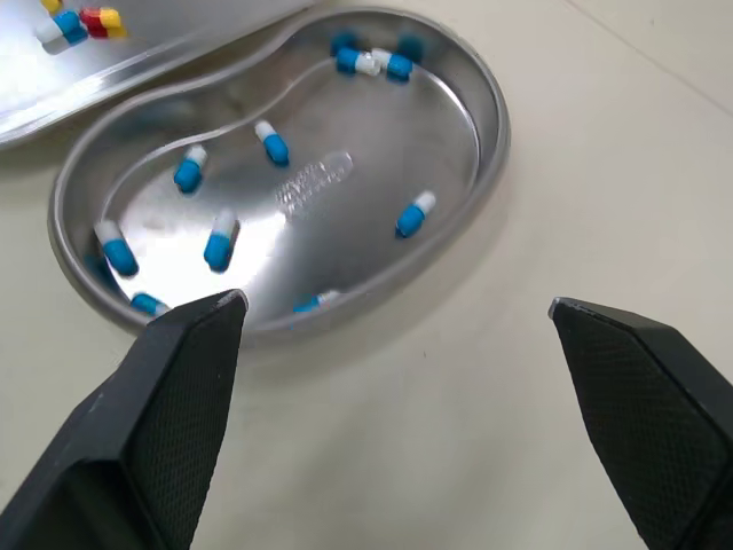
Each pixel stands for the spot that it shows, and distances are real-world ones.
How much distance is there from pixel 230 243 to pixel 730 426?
0.16 metres

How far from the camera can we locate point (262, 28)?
0.622ft

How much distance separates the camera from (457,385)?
0.16 m

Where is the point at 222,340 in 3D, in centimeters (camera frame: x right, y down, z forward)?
(-2.8, 1.2, 8.7)

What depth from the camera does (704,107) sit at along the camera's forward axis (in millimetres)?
235

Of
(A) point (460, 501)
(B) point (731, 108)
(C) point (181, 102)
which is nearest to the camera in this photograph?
(A) point (460, 501)

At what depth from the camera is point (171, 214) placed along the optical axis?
175 mm

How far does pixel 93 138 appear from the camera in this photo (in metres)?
0.16

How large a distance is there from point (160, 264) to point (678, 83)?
27.8 centimetres

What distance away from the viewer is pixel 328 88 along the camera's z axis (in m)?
0.21

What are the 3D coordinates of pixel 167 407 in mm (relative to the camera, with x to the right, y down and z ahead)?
(-28, 18, 62)

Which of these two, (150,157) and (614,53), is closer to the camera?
(150,157)

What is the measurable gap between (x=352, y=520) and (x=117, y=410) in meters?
0.10

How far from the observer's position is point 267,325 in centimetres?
13.5

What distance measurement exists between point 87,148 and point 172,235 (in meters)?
0.04

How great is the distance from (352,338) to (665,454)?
0.11m

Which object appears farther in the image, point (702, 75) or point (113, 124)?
point (702, 75)

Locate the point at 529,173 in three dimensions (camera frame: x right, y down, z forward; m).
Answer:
(0.074, -0.047, 0.203)

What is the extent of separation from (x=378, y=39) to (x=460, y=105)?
0.164ft

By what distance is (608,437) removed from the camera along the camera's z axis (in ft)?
0.26

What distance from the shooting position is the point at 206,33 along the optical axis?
0.18 m

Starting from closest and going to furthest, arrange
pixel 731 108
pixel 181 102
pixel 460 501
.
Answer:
1. pixel 460 501
2. pixel 181 102
3. pixel 731 108

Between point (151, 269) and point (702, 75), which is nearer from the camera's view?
point (151, 269)
